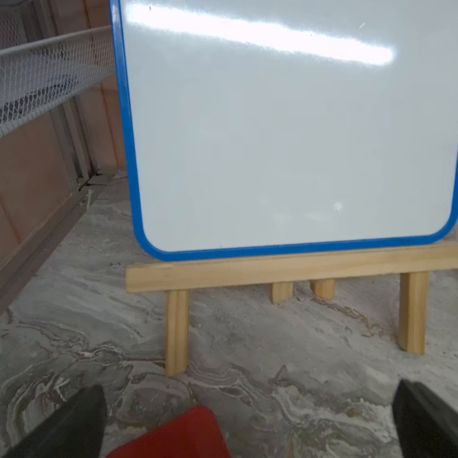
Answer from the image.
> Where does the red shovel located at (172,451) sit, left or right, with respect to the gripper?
left
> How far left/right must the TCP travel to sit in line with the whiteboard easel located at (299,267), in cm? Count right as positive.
2.8
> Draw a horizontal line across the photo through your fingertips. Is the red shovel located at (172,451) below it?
yes
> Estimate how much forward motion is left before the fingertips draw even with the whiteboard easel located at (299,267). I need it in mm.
86
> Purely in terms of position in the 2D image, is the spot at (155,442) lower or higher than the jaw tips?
lower
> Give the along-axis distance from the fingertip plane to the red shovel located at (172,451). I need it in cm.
4.0
